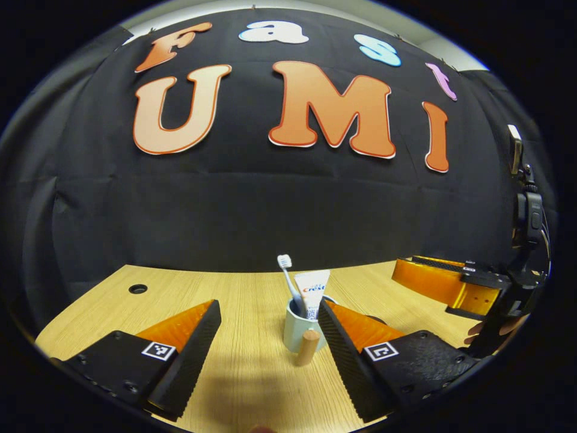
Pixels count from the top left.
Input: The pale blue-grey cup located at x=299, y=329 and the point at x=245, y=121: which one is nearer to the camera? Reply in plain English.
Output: Should be the pale blue-grey cup located at x=299, y=329.
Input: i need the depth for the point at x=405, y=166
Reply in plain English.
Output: The depth is 53.1cm.
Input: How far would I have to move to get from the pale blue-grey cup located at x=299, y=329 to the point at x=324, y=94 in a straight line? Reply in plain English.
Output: approx 62.1cm
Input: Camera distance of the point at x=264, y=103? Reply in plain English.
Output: Roughly 42.7cm.
